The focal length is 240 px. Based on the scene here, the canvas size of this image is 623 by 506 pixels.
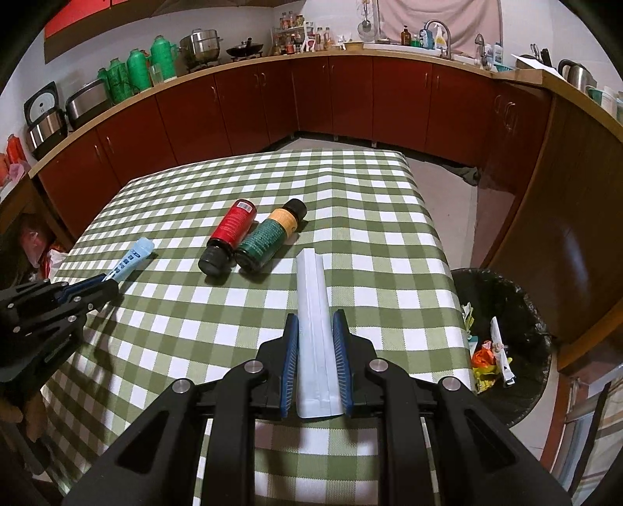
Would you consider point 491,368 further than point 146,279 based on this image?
Yes

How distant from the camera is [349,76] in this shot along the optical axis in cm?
126.9

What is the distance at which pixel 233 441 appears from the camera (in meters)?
0.04

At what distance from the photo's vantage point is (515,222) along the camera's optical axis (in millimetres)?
438

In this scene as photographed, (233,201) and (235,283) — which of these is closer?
(235,283)

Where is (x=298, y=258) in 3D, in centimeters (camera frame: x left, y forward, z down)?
(1.0, 14.7, -0.2)

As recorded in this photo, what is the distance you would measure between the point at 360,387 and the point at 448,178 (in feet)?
5.24

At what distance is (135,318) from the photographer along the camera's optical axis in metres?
0.15

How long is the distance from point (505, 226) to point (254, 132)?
156.3cm

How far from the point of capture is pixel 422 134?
1338 mm

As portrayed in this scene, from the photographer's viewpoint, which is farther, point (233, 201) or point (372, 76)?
point (372, 76)

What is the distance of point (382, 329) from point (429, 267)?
6.5 centimetres

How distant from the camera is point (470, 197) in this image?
1.16 meters

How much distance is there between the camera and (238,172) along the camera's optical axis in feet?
0.95

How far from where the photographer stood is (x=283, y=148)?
1.73 meters

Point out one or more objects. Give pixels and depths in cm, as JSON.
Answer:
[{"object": "red bottle", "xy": [231, 234], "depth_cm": 17.1}, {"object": "green bottle", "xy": [268, 238], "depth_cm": 16.4}, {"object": "blue tube", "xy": [134, 255], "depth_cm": 17.4}, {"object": "white tube", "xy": [312, 296], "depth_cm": 12.7}, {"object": "black-lined trash bin", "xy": [506, 335], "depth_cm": 26.3}]

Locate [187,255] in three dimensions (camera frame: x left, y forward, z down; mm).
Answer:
(113, 190, -6)

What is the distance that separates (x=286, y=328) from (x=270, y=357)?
0.02 metres
